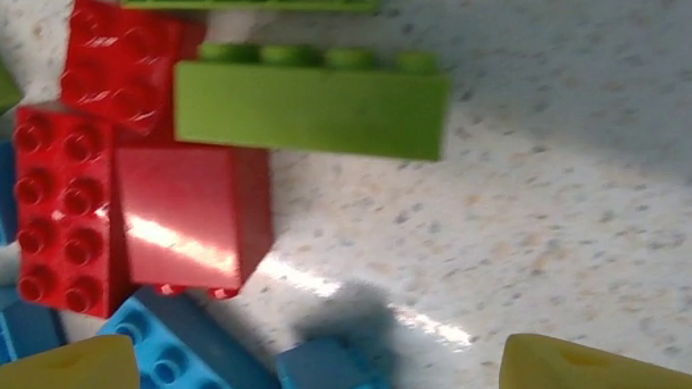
Compared with the lime green brick at (x=310, y=107), does the red legos have more room between it and the photo's bottom edge?
a. no b. yes
-> a
Which way should a virtual pan shift the view, right or left, so that the red legos drifts toward the edge?
a. right b. left
-> a
To centre the red legos by trimming the frame, which side should I trim, right or left?
a. right b. left
-> a
